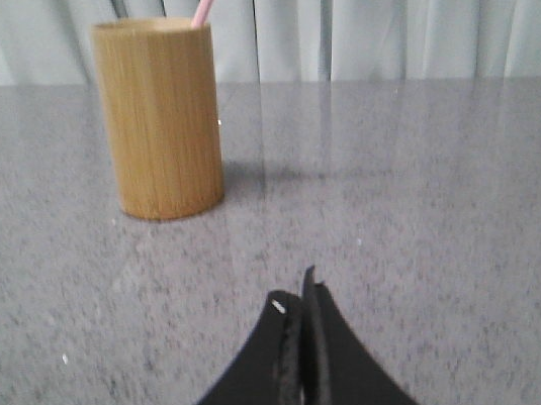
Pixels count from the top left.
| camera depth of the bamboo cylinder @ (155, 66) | 0.320 metres |
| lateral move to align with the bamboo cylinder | left 0.091 metres |
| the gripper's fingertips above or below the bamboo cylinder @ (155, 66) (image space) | below |
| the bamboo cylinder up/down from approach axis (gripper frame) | up 0.033 metres |
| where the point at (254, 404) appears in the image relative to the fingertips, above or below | below |
